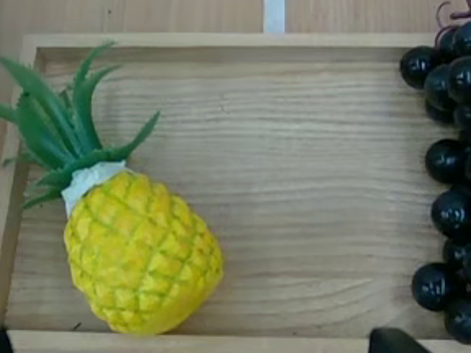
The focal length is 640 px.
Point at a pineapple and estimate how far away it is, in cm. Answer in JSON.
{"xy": [144, 254], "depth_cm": 24.2}
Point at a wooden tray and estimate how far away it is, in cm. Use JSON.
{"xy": [293, 139], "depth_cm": 31.9}
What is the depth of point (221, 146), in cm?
31.9
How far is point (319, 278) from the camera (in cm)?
29.4
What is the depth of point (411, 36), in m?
0.321
